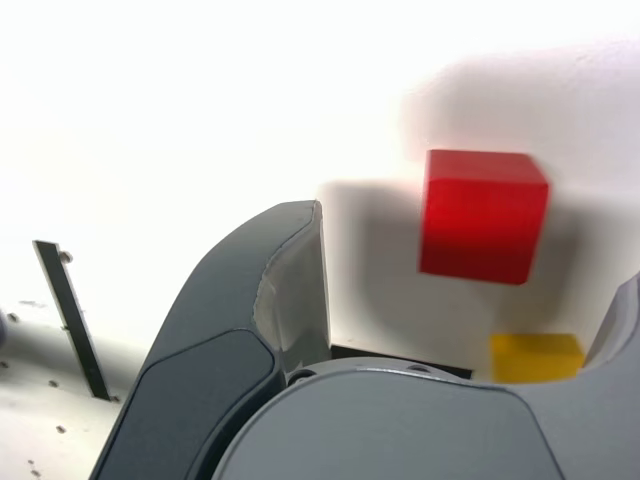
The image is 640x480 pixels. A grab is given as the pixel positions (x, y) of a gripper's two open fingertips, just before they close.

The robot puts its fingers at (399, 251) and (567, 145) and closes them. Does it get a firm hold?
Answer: Yes

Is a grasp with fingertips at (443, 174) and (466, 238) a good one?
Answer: No

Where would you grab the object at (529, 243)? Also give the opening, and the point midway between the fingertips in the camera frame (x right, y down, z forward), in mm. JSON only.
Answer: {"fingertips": [[398, 198], [552, 211]], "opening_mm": 62, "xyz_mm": [66, -15, 165]}

